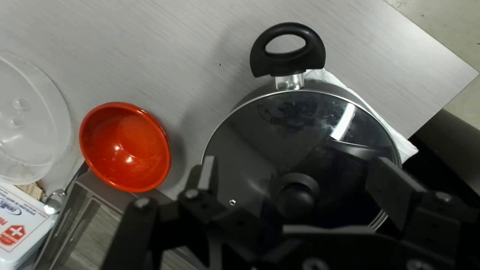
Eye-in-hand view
To grasp the loop handle, the gripper must open about 5cm.
The straight-line distance between the red bowl at (125, 146) and the knob at (296, 194) is 35cm.
The true length of the loop handle, not its pixel size, is 8cm.
From the viewpoint of this photo, the red bowl is 51cm away.
